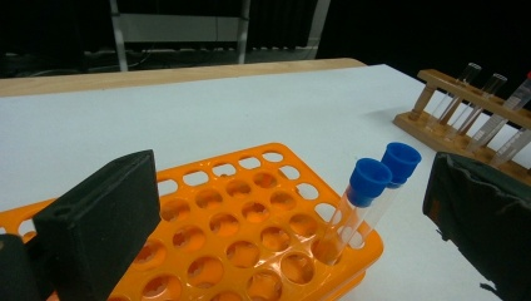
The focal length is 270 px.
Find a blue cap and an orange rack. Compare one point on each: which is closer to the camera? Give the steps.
Blue cap: at (371, 176), depth ≈ 12.5 cm
Orange rack: at (226, 252), depth ≈ 15.3 cm
Comparison: 12.5 < 15.3
Closer to the camera: blue cap
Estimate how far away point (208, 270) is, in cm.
14.7
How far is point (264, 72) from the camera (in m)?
0.547
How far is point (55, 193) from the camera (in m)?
0.219
